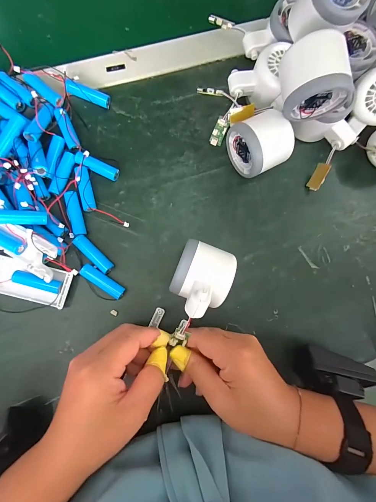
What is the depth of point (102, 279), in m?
0.275
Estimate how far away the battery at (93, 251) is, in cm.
28.7
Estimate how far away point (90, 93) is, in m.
0.296
